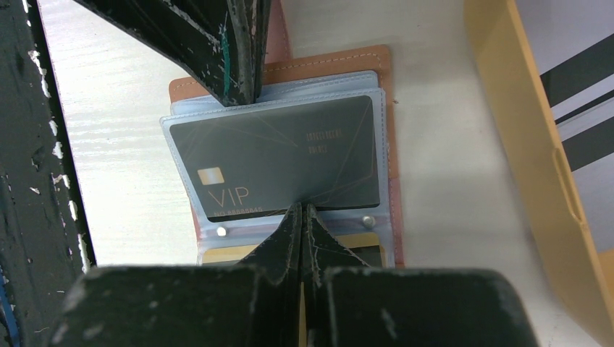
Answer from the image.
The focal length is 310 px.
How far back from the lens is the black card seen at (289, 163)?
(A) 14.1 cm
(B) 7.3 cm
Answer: (A) 14.1 cm
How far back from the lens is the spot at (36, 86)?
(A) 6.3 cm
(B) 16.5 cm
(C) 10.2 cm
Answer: (B) 16.5 cm
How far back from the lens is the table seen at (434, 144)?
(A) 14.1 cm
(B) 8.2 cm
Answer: (A) 14.1 cm
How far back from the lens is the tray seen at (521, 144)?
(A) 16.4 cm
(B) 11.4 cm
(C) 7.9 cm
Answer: (B) 11.4 cm
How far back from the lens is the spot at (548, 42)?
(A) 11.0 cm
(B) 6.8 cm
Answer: (A) 11.0 cm
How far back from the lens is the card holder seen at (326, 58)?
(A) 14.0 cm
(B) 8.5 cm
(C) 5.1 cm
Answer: (A) 14.0 cm
